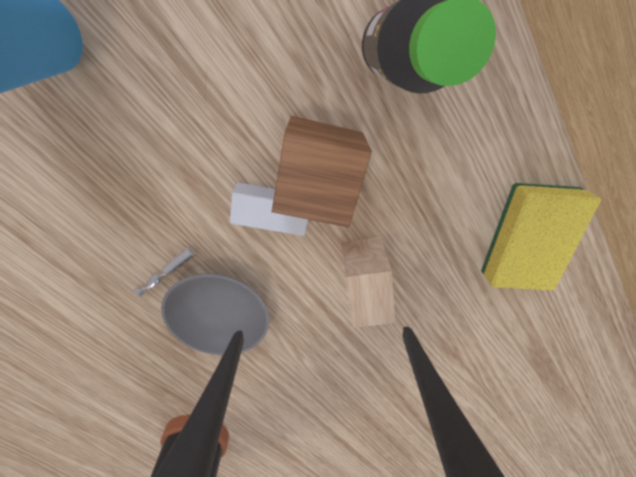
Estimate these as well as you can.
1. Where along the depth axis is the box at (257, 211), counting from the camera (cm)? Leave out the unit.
28.5
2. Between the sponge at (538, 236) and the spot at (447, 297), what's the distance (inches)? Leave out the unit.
4.2
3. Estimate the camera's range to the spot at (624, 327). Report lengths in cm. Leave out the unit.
38.1
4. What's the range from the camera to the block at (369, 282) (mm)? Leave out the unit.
281
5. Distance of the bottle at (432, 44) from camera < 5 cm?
nope
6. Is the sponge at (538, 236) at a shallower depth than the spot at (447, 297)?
yep
